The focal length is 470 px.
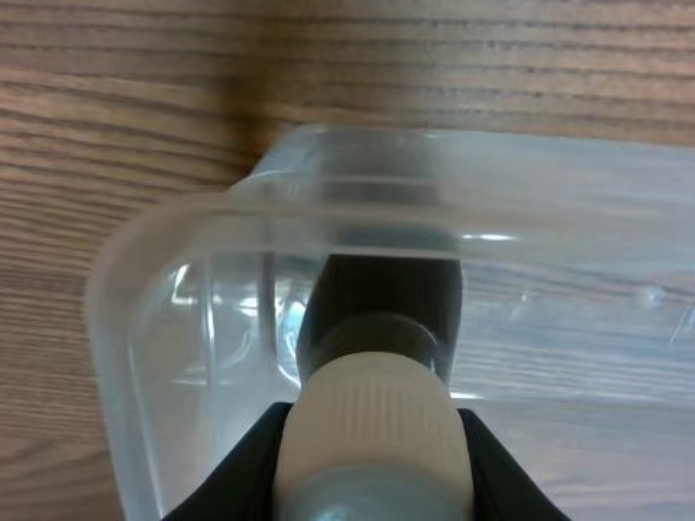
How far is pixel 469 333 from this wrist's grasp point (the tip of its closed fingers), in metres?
0.106

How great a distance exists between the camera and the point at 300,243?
0.565ft

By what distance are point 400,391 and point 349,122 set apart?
0.101 m

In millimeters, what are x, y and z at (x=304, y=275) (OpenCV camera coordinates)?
(-16, 6, 178)

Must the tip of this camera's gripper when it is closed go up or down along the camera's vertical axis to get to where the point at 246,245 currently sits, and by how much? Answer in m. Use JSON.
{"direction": "up", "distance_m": 0.039}

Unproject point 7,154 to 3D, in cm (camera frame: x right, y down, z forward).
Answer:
(-11.1, -3.5, 15.8)

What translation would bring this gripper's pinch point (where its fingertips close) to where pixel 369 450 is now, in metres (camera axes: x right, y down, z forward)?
(0.000, -0.007, -0.030)

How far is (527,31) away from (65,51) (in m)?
0.138

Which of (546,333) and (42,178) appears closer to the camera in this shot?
(42,178)

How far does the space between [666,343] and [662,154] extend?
8.6 cm

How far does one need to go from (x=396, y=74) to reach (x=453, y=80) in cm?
1.8

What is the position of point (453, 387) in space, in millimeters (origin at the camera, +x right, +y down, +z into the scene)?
(47, 56, 204)

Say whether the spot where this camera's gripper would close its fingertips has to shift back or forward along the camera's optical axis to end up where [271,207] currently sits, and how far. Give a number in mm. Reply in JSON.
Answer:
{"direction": "forward", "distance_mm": 71}

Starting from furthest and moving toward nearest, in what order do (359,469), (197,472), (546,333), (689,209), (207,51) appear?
(197,472)
(546,333)
(689,209)
(207,51)
(359,469)

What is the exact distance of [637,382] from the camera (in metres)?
0.203

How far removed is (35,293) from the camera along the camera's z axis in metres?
0.183

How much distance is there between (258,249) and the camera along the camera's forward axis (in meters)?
0.173

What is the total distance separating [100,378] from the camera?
0.203 m

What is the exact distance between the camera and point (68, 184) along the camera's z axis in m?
0.163

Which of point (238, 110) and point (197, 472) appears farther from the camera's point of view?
point (197, 472)

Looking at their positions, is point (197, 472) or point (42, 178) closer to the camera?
point (42, 178)

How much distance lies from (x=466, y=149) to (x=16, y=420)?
0.224m

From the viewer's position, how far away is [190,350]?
19.5cm

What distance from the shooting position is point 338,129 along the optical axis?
153 mm

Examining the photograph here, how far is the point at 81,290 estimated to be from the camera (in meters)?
0.182

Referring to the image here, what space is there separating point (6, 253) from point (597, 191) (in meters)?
0.213

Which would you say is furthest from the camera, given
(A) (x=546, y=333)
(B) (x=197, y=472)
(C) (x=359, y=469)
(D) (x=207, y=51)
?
(B) (x=197, y=472)
